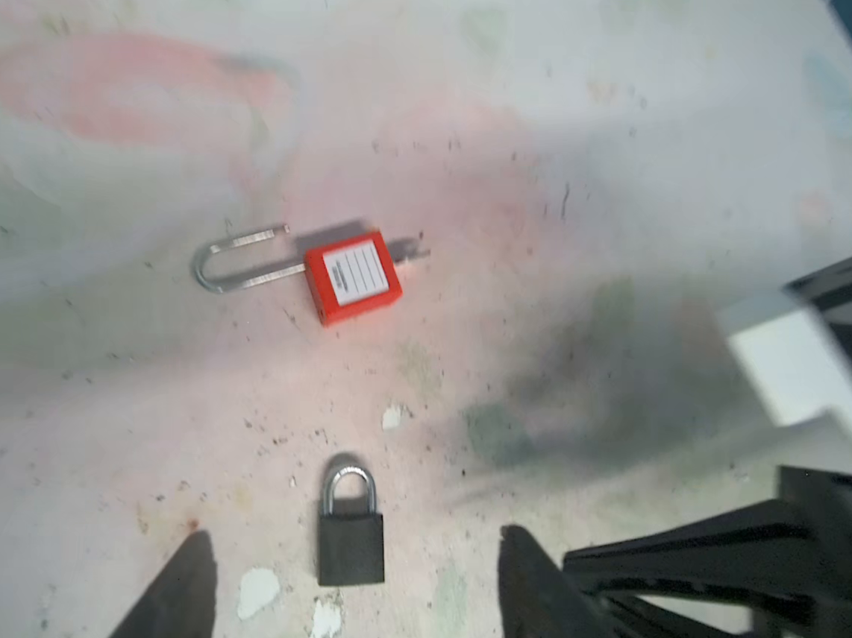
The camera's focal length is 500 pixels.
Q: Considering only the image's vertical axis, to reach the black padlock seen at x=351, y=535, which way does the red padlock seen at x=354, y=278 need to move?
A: down
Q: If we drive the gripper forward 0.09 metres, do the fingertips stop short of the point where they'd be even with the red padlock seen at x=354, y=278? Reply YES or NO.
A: YES
